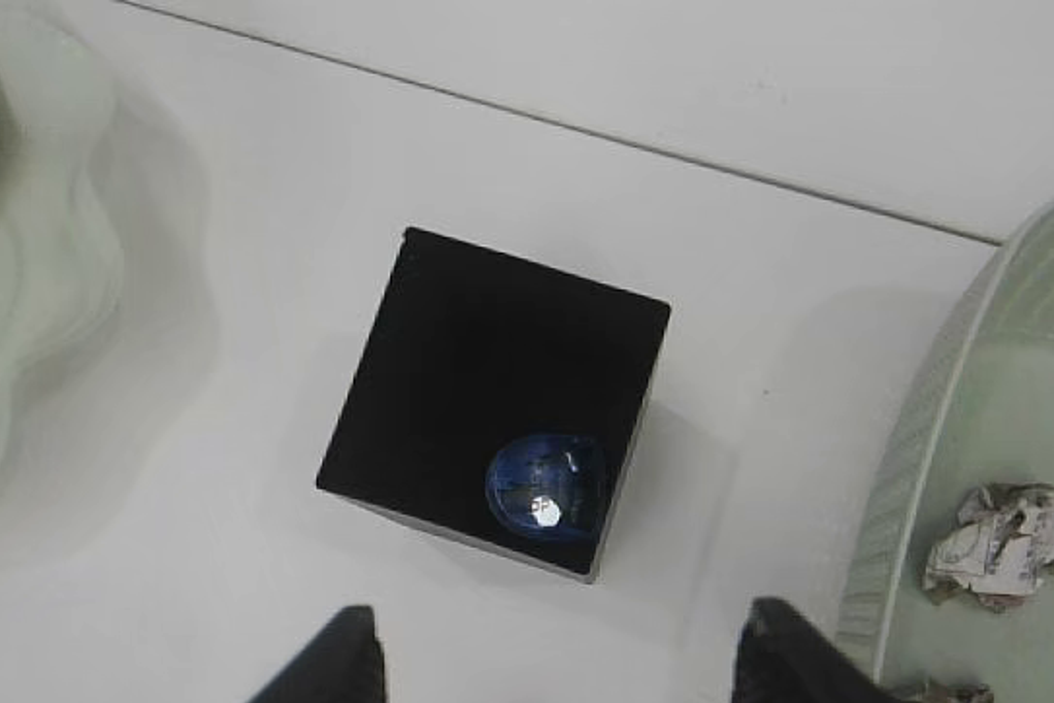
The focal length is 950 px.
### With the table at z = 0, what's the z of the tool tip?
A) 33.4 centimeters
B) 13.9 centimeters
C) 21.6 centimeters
C) 21.6 centimeters

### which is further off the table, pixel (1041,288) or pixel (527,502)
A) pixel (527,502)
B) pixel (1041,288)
A) pixel (527,502)

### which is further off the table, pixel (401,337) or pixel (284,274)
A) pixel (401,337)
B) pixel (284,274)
A) pixel (401,337)

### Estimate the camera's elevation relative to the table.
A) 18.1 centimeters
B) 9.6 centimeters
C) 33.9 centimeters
C) 33.9 centimeters

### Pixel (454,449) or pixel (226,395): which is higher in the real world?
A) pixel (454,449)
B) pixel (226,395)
A) pixel (454,449)

